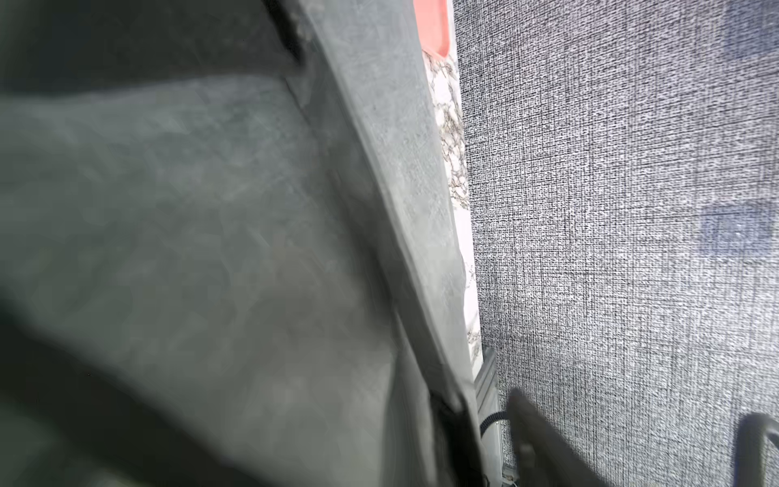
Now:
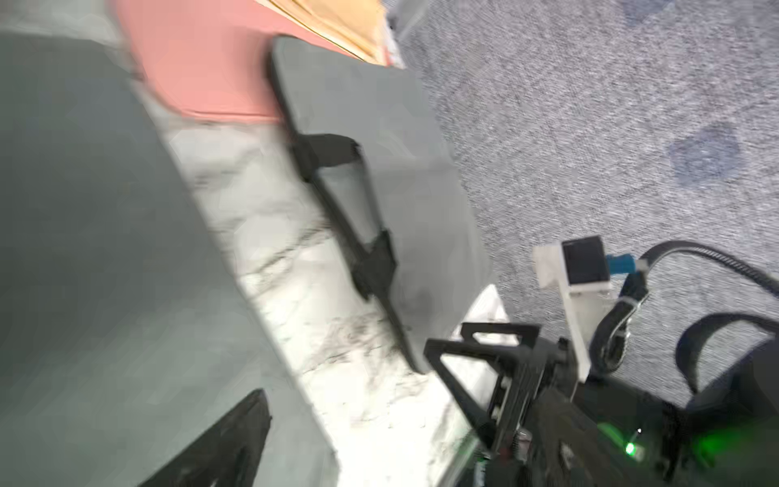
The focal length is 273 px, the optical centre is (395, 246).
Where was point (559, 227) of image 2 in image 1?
[560, 251]
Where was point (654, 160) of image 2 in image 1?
[685, 215]
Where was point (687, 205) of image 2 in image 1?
[697, 271]
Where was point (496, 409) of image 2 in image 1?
moved
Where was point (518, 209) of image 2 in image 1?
[522, 218]
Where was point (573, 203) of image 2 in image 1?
[584, 231]
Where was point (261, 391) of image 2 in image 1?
moved
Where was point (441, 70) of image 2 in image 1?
[488, 19]
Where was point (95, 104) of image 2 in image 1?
out of view
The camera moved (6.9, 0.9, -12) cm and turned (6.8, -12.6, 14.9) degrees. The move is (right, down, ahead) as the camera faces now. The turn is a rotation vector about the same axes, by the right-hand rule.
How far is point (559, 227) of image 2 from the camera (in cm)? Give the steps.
Same point in image 1: (560, 251)
Lens distortion: small
With the camera's turn undone = (560, 251) rotated by (-6.8, 12.6, -14.9) degrees = (655, 228)
Parallax in x = 655 − 559 = 96 px
Pixels from centre = 655 − 395 = 260 px
Depth = (focal length × move right − pixels from centre × move ahead) / parallax = (273 × 6.9 − 260 × (-12)) / 96 = (1883.7 − (-3120)) / 96 = 5003.7 / 96 = 52.1 cm
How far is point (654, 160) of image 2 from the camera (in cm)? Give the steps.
Same point in image 1: (685, 215)
Lens distortion: small
With the camera's turn undone = (685, 215) rotated by (-6.8, 12.6, -14.9) degrees = (820, 138)
Parallax in x = 820 − 654 = 166 px
Pixels from centre = 820 − 395 = 425 px
Depth = (focal length × move right − pixels from centre × move ahead) / parallax = (273 × 6.9 − 425 × (-12)) / 166 = (1883.7 − (-5100)) / 166 = 6983.7 / 166 = 42.1 cm
